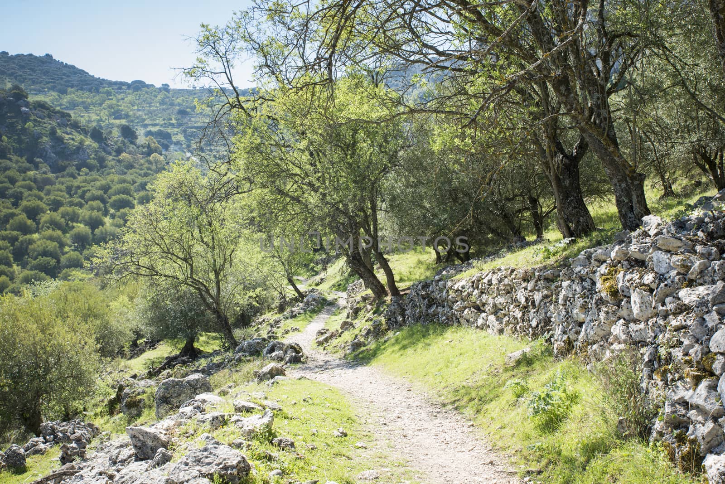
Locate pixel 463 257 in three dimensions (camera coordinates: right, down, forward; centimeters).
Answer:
(636, 98, 2469)

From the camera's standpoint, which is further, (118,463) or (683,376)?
(118,463)

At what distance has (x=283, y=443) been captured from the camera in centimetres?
605

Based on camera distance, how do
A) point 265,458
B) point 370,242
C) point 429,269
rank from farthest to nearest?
1. point 429,269
2. point 370,242
3. point 265,458

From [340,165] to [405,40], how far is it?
946cm

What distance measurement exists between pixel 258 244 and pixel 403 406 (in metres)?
26.2

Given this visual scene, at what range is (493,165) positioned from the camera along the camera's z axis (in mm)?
12930

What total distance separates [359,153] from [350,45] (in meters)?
9.84

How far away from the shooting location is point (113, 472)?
5.54 m

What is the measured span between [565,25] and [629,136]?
12195mm

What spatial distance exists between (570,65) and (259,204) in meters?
14.7

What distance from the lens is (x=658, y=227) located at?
6078 millimetres

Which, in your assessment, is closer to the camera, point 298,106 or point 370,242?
point 298,106

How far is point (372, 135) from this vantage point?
1903cm

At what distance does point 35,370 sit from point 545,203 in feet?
97.4

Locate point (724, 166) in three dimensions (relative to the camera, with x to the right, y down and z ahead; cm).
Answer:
(1811, -378, 1967)

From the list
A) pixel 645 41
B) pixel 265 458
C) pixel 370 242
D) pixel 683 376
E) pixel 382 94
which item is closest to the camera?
pixel 683 376

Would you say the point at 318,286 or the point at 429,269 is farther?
the point at 318,286

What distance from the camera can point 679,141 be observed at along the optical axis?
1766 centimetres

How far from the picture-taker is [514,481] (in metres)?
5.46

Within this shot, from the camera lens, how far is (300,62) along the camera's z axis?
18500mm

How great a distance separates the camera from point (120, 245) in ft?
75.4

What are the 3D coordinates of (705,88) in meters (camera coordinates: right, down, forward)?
(13.37, -5.99, 15.30)
